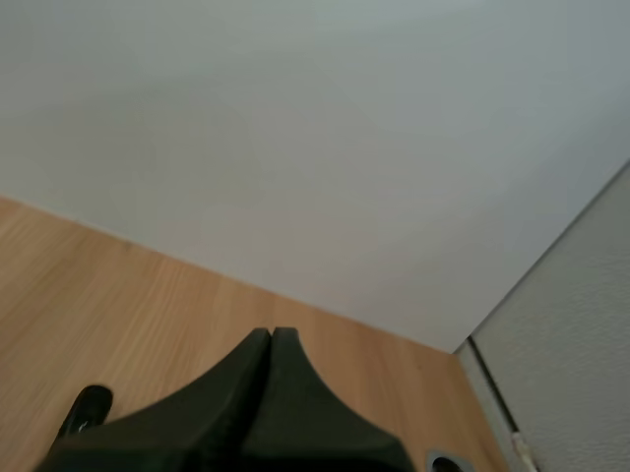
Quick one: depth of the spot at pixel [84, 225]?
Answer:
It's 49.6 centimetres away.
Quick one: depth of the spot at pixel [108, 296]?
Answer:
It's 42.7 centimetres away.
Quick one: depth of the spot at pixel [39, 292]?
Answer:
It's 39.1 centimetres away.
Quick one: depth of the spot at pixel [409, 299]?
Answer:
It's 58.1 centimetres away.
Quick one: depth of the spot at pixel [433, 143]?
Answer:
It's 45.4 centimetres away.
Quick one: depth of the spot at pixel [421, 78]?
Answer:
It's 41.5 centimetres away.
